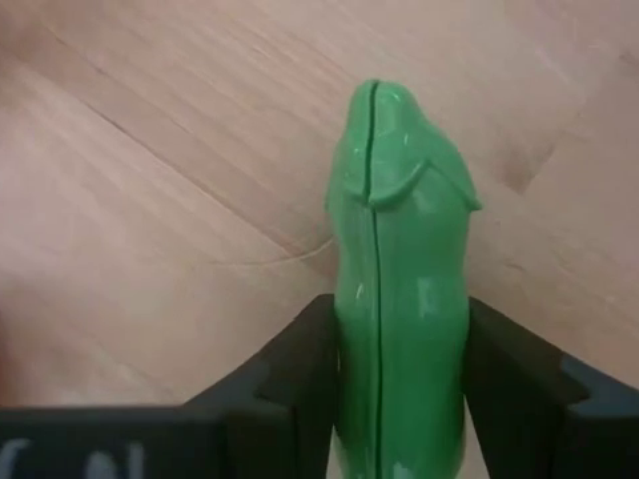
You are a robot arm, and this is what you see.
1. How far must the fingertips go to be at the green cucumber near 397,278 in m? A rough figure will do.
About 0.02 m.
